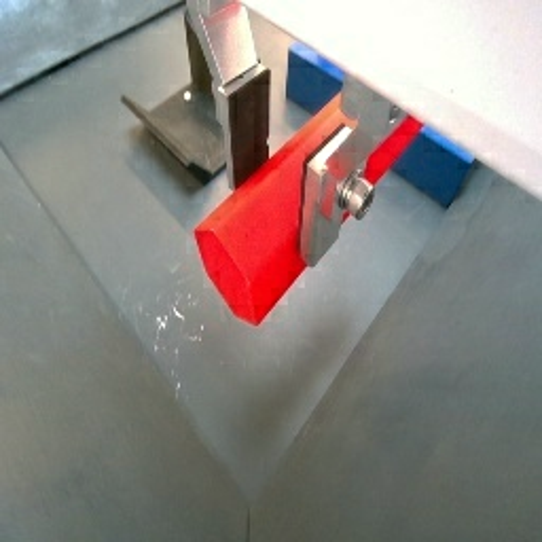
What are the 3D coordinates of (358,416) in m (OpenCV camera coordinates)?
(0.063, 0.073, 0.219)

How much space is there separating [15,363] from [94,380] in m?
0.045

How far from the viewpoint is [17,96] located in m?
0.428

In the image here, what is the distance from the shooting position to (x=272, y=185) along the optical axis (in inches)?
5.21

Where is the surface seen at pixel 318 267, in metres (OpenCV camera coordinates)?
(0.052, -0.002, 0.321)

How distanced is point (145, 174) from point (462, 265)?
32.3cm

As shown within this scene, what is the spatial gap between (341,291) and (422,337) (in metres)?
0.088

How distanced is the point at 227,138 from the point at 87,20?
0.469 metres

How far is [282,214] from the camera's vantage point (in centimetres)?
12.9

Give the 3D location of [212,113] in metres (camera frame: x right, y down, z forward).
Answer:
(-0.065, -0.147, 0.410)

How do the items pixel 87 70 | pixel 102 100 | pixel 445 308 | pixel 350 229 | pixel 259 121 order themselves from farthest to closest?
pixel 87 70, pixel 102 100, pixel 350 229, pixel 445 308, pixel 259 121

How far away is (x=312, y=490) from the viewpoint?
200mm

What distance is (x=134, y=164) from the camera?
378 mm

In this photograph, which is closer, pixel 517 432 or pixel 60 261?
pixel 517 432

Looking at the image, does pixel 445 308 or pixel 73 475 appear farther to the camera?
pixel 445 308

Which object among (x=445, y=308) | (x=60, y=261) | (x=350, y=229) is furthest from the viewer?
(x=350, y=229)

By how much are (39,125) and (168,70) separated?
17.2 cm

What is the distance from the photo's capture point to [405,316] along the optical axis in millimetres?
264

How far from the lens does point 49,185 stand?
36.1cm

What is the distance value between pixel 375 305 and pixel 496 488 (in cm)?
16.9

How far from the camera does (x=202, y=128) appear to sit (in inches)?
15.61

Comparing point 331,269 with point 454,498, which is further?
point 331,269

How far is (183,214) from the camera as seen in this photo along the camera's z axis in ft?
1.137
